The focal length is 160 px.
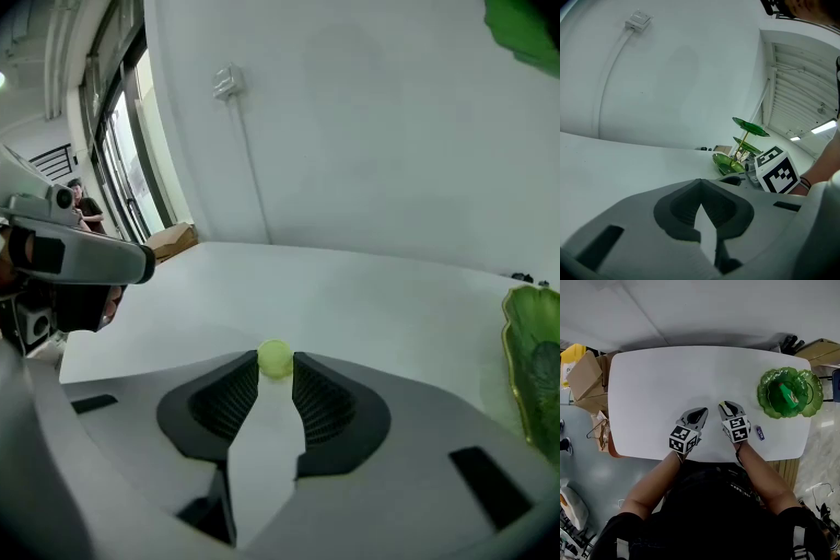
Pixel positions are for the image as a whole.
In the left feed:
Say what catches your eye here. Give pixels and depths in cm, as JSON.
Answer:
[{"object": "small yellow-green ball", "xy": [276, 359], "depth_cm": 10.4}]

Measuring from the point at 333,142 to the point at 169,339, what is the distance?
52.2 cm

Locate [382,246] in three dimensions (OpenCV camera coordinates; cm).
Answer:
(27.6, -8.8, 39.9)

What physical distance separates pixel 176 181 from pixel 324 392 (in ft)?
5.112

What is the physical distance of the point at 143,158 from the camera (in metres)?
0.986

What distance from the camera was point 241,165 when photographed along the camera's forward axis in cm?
44.8

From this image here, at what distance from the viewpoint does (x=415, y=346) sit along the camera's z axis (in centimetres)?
14.2

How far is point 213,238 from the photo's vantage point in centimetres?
70.1

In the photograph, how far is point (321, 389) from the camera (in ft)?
0.240

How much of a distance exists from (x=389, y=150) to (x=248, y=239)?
1.708ft

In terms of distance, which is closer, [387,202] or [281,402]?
[281,402]

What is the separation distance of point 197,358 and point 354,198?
45.8cm

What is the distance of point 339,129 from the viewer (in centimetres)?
28.4

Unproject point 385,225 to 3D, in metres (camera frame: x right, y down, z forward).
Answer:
(0.268, -0.135, 0.366)

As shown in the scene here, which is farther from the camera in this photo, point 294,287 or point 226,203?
point 226,203

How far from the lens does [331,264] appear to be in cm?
30.8

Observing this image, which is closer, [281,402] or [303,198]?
[281,402]

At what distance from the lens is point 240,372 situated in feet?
0.272
